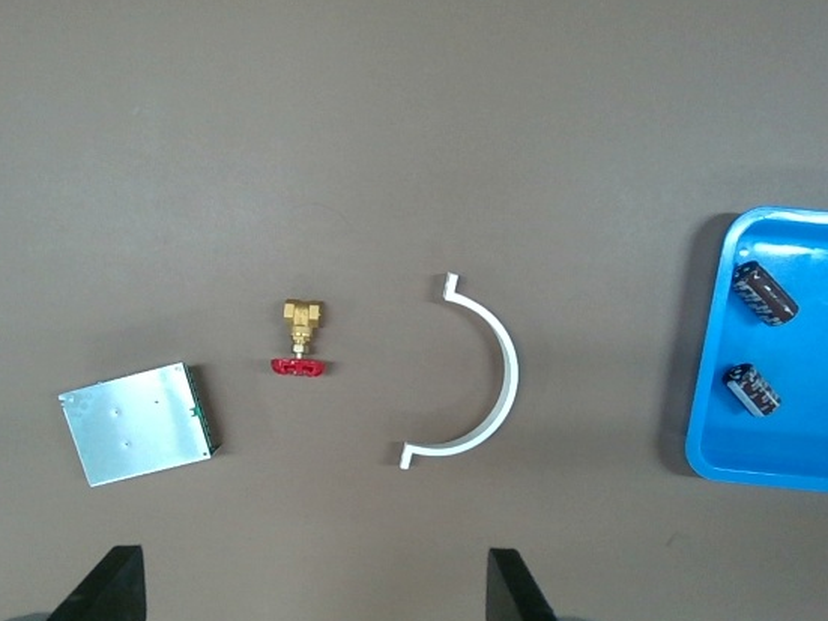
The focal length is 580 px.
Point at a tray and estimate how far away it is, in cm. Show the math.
Position in the image: (779, 450)
Endpoints: (756, 209), (756, 483)
Span in the image = 483 - 209 = 274 px
Physical span ≈ 26.2 cm
Depth = focal length * physical span / span in the image = 580 * 26.2 / 274 = 55.5 cm
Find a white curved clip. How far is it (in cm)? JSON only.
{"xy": [483, 432], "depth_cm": 57.1}
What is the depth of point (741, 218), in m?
0.529
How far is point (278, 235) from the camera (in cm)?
57.2
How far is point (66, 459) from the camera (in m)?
0.614
